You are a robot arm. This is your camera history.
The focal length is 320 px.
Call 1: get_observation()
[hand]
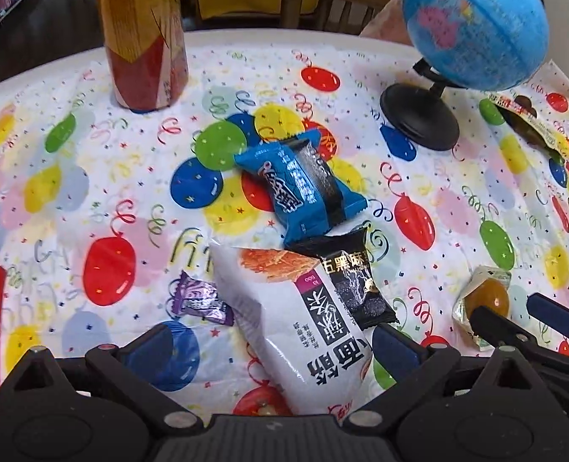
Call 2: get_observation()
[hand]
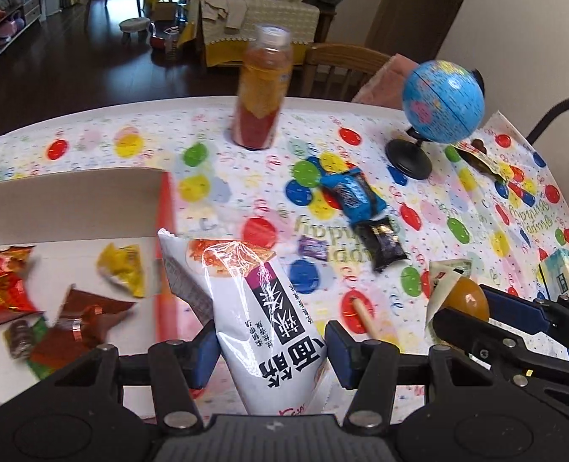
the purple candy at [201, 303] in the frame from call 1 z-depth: 19.1 cm.
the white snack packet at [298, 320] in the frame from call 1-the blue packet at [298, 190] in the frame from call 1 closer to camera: The white snack packet.
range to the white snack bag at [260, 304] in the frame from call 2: 14.0 cm.
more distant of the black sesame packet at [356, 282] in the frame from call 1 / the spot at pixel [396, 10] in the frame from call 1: The spot at pixel [396, 10] in the frame from call 1.
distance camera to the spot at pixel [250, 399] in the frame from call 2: 12.4 cm.
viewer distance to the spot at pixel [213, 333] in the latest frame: 12.8 cm.
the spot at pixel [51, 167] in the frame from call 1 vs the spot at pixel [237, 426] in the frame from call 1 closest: The spot at pixel [237, 426] in the frame from call 1.
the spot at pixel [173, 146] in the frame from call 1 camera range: 24.4 cm.
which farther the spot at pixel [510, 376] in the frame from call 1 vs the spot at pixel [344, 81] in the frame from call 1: The spot at pixel [344, 81] in the frame from call 1.
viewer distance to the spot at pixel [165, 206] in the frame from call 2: 25.2 cm.
